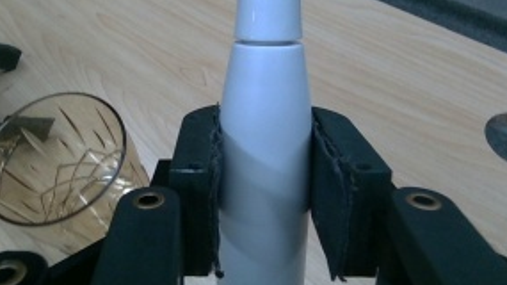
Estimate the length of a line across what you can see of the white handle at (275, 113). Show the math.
Physical span ≈ 2.2 cm
Opposite edges: (219, 113), (312, 114)
Apparent span = √((312 − 219)² + (114 − 113)²) = 93 px
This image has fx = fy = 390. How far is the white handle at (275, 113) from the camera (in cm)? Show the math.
Depth = focal length × physical span / apparent span = 390 × 2.2 / 93 = 9.2 cm
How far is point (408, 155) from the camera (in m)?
0.296
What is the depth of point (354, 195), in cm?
7.2
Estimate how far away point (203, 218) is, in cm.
7.6
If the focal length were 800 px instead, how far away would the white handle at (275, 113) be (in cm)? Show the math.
Depth = focal length × physical span / apparent span = 800 × 2.2 / 93 = 18.9 cm
